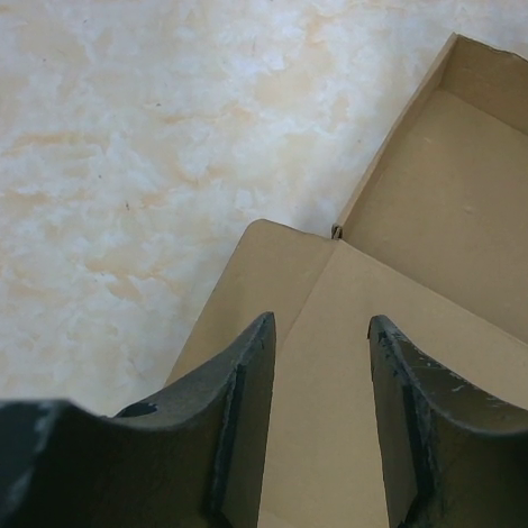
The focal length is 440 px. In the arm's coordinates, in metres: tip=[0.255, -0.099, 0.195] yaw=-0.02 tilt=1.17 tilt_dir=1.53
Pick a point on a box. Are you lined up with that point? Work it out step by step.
Box: pixel (507, 225)
Going straight down, the gripper lands at: (318, 360)
Gap right in the picture ≈ 0.155 m
Gap up in the picture ≈ 0.115 m
Picture right, in the arm's axes = (cos(yaw), sin(yaw)) = (cos(-0.02), sin(-0.02)) = (1.000, -0.020)
Picture up, in the arm's axes = (-sin(yaw), cos(yaw)) = (0.020, 1.000)
Move = gap right × picture right + gap up × picture up = 0.155 × (1.000, -0.020) + 0.115 × (0.020, 1.000) = (0.157, 0.112) m
New position = tip + move = (0.255, -0.099) + (0.157, 0.112) = (0.412, 0.013) m
Distance to move = √(0.157² + 0.112²) = 0.193 m
Lined up (within 0.02 m)? 0.193 ≥ 0.02, so no
